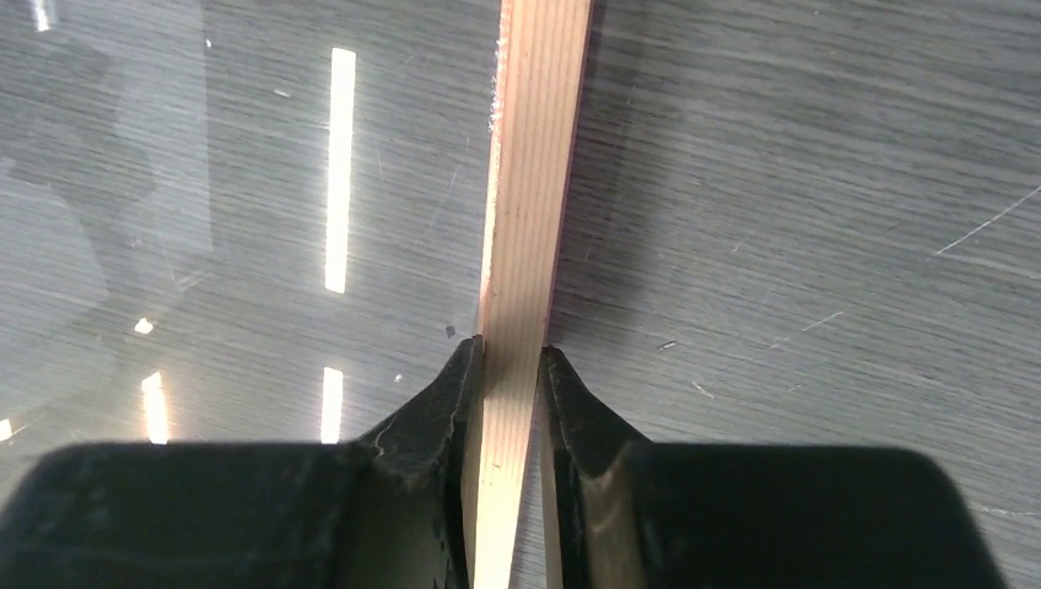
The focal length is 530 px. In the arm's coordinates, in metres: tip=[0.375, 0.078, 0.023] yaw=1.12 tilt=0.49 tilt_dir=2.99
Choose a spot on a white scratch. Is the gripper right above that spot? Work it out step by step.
White scratch: pixel (938, 252)
Going straight down, the gripper lands at: (519, 336)
Gap right in the image ≈ 0.105 m
Gap up in the image ≈ 0.033 m
Image right, in the arm's axes = (cos(yaw), sin(yaw)) = (cos(1.12), sin(1.12)) = (0.436, 0.900)
Image up, in the arm's axes = (-sin(yaw), cos(yaw)) = (-0.900, 0.436)
Move = gap right * image right + gap up * image up = 0.105 * (0.436, 0.900) + 0.033 * (-0.900, 0.436) = (0.016, 0.109) m
New position = tip + move = (0.375, 0.078) + (0.016, 0.109) = (0.391, 0.187) m
Length of the move = sqrt(0.016^2 + 0.109^2) = 0.110 m
Lined up (within 0.02 m)? 0.110 >= 0.02, so no
